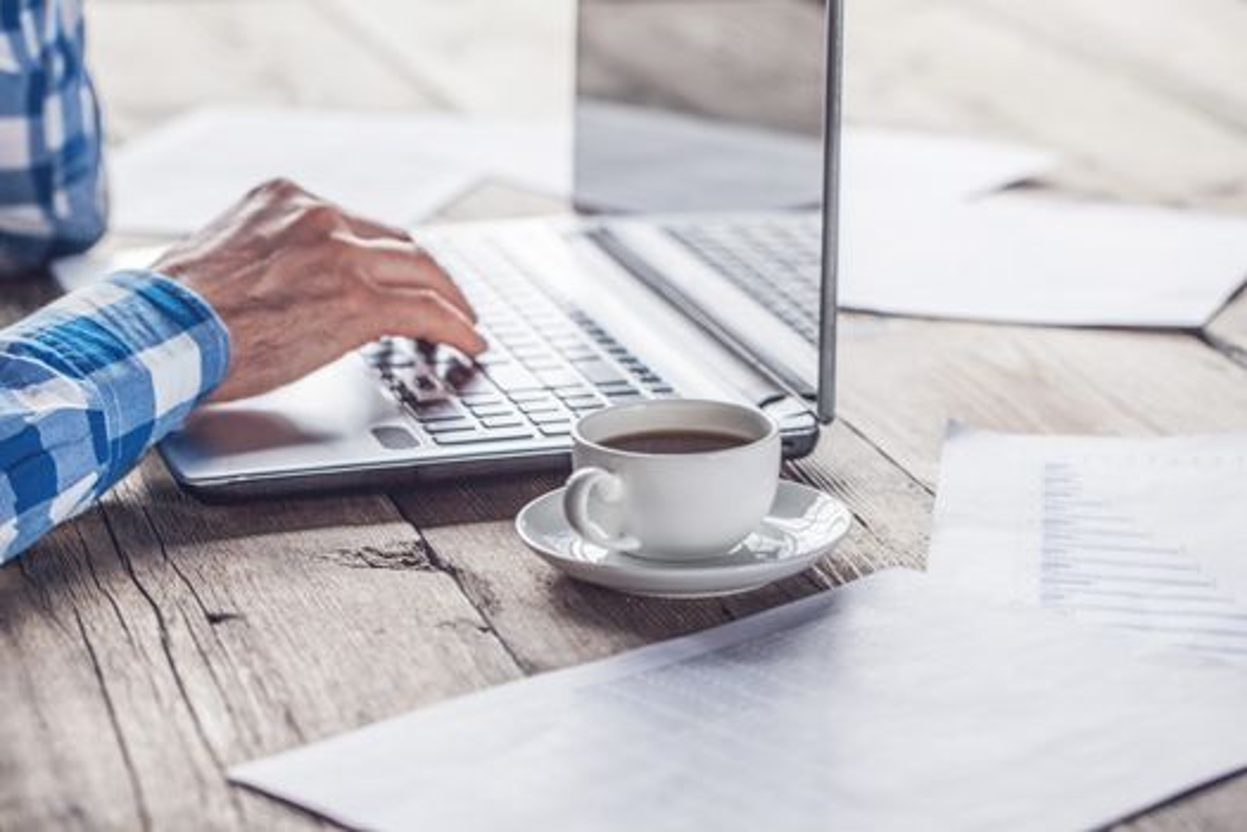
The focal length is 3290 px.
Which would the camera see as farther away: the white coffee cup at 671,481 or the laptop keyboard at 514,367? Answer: The laptop keyboard.
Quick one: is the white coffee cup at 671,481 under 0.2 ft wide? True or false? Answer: False.
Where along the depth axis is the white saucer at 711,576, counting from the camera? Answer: 4.6 ft.
